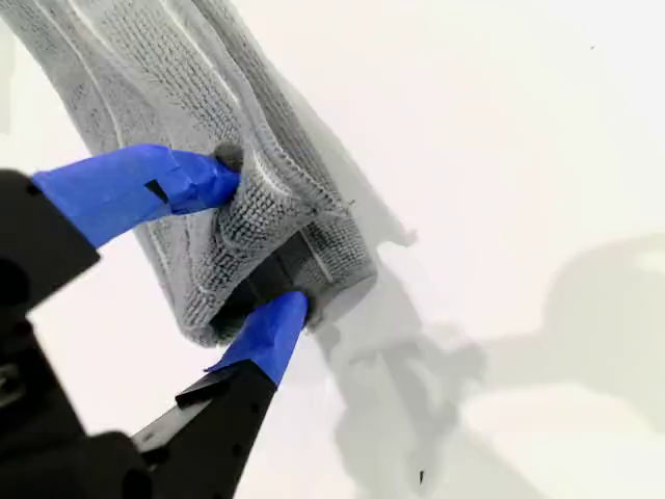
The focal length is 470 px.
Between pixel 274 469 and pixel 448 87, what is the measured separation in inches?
6.57

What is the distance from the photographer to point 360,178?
16.7 centimetres

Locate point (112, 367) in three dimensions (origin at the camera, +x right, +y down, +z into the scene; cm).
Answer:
(-11.4, 6.0, 24.0)

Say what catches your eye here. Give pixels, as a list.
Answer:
- towel (186,84)

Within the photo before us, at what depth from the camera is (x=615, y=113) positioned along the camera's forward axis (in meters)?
0.131

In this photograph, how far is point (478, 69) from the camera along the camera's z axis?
5.72 inches

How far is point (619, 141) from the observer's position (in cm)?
13.2

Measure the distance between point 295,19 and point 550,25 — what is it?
85mm

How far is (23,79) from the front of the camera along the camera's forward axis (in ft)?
0.794

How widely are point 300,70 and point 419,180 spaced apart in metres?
0.061

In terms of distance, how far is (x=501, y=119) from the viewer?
14.4 cm

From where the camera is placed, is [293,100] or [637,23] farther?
[293,100]

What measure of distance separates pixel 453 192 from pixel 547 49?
0.049 metres

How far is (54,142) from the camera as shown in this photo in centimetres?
24.2

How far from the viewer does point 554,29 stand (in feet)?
0.445

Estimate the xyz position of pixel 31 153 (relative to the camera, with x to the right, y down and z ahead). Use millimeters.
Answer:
(-164, -51, 254)
